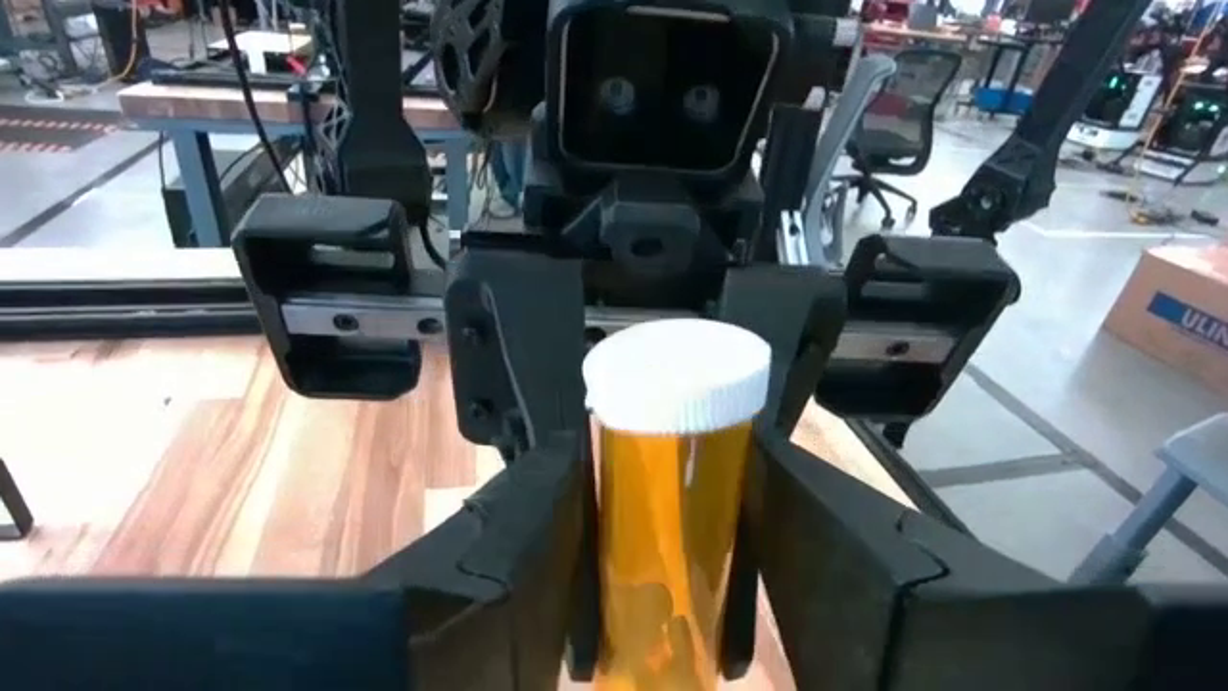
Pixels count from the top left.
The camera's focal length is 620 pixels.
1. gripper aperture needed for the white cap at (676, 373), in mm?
28
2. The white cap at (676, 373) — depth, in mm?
92
